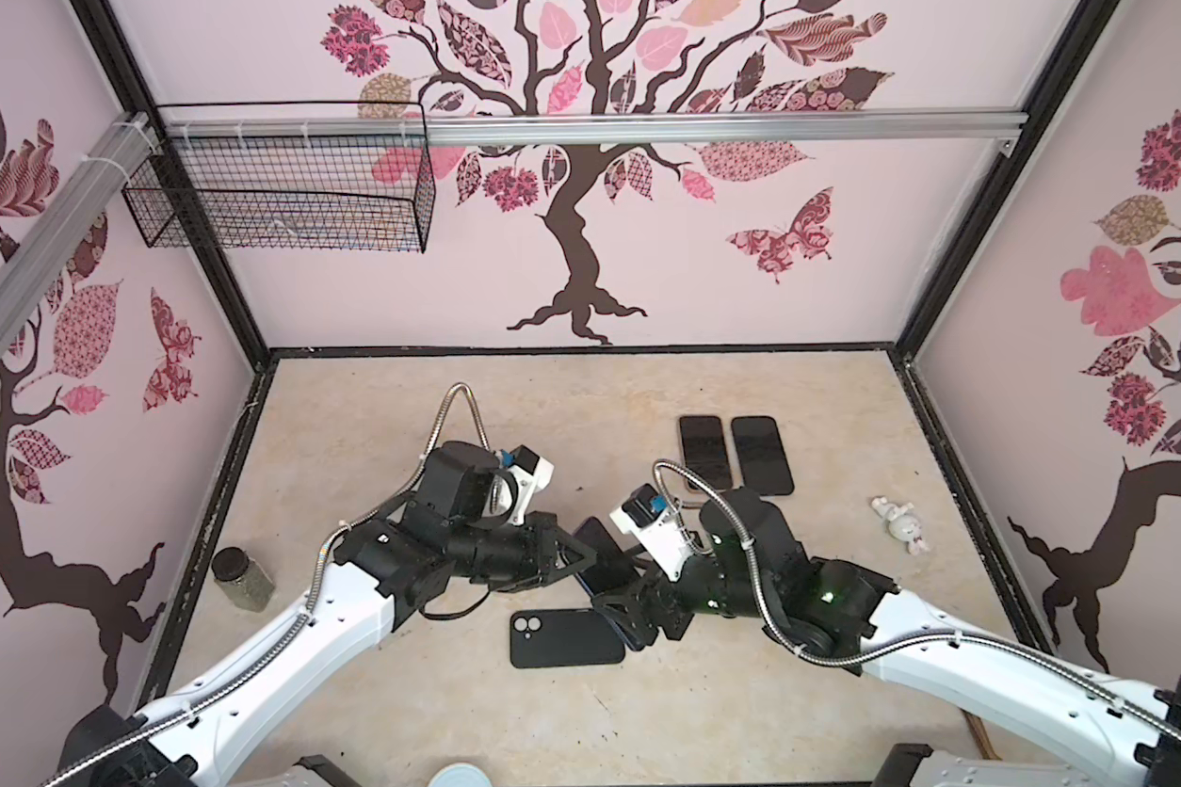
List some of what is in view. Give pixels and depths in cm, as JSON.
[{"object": "black wire basket", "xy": [223, 174], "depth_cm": 96.7}, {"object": "small white figurine", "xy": [904, 525], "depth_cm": 97.9}, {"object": "glass spice jar", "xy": [239, 576], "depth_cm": 86.3}]
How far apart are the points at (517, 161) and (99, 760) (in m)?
0.86
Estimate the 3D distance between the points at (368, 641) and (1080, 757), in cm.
50.1
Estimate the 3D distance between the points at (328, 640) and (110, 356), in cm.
58.4
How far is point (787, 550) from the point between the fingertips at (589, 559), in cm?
23.1
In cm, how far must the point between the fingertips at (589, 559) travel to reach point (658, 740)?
26.3
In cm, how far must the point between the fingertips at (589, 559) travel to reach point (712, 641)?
26.7
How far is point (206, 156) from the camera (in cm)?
94.9
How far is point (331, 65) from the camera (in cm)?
88.4
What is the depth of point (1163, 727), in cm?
42.2
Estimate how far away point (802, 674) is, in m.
0.88
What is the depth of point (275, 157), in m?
0.95
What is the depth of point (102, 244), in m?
0.85
